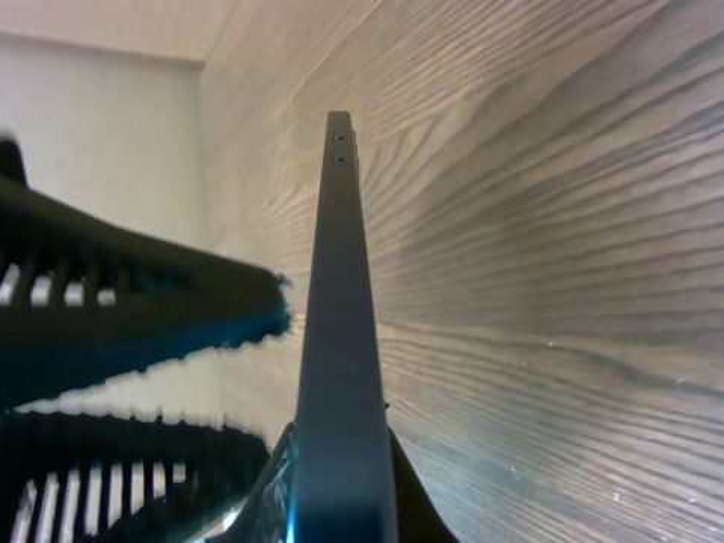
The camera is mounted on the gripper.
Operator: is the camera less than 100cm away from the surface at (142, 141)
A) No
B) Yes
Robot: B
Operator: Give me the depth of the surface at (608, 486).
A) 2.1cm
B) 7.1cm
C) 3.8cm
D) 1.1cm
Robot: B
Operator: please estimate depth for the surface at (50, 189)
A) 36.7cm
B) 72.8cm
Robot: B
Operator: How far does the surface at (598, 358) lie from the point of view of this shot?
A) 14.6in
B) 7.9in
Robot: B
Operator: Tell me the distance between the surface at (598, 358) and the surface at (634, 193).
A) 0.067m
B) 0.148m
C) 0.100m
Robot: A
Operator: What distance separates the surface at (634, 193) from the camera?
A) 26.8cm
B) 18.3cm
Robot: B
